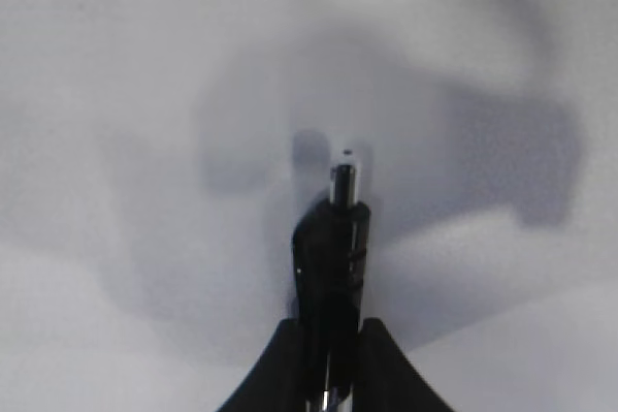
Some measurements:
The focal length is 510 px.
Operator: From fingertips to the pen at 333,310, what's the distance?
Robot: Measured at the fingertips, my distance to the pen at 333,310 is 16 millimeters.
